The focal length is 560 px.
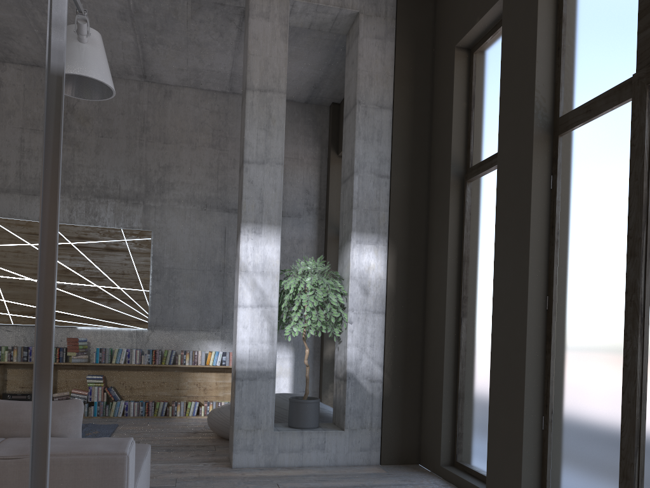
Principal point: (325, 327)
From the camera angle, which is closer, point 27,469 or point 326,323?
point 27,469

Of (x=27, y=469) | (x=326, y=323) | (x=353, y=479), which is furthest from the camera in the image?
(x=326, y=323)

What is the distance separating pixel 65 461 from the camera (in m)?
2.61

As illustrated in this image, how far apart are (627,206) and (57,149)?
3255 millimetres

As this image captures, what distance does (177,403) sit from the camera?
27.7 ft

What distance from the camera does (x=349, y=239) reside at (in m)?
5.87

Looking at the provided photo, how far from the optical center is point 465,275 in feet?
18.0

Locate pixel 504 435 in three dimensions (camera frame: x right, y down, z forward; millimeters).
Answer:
(1426, 855, 4425)

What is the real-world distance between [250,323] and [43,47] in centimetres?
531

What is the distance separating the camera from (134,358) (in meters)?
8.28

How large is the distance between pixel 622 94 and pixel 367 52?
10.00 feet

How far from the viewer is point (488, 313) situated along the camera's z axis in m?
5.11

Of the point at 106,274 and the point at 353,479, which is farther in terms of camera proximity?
the point at 106,274

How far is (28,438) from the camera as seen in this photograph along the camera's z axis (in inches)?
112

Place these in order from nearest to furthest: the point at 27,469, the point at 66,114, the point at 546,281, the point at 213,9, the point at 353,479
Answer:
the point at 27,469
the point at 546,281
the point at 353,479
the point at 213,9
the point at 66,114

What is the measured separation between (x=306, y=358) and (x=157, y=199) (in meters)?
4.26

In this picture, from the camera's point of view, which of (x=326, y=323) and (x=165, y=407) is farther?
(x=165, y=407)

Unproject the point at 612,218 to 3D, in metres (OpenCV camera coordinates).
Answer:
(1.88, -0.71, 3.64)

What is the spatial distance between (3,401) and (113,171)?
21.0ft

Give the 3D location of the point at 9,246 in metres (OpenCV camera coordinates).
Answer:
(-4.51, -1.16, 7.94)

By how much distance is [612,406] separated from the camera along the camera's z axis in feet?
11.8

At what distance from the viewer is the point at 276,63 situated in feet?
18.4

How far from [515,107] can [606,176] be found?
1.11 m
